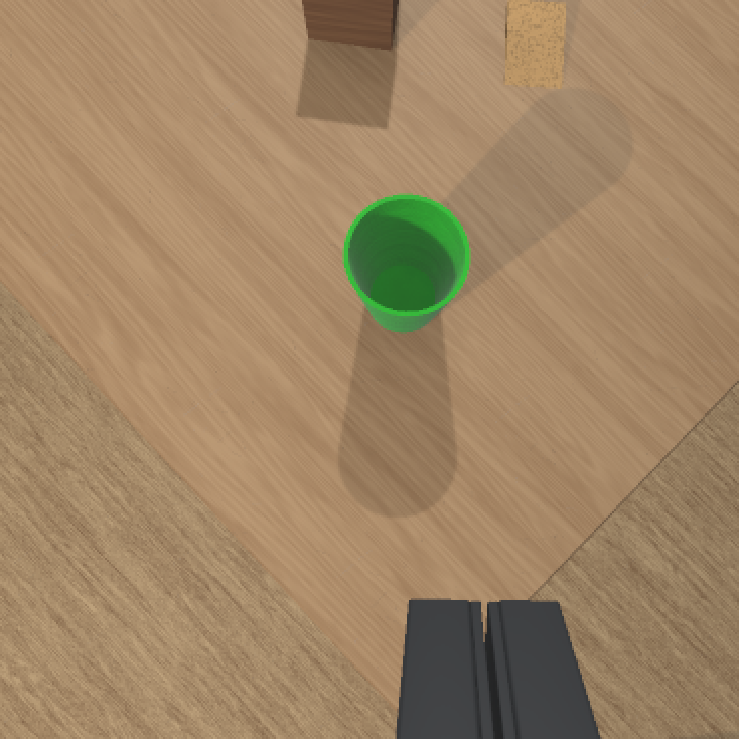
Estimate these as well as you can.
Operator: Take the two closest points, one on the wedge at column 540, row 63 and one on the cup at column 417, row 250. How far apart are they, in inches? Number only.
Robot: 6.3
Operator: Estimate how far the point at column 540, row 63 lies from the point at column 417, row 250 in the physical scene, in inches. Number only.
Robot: 7.5
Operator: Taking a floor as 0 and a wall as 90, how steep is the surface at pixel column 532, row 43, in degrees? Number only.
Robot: 10
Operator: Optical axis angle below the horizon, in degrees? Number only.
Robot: 80
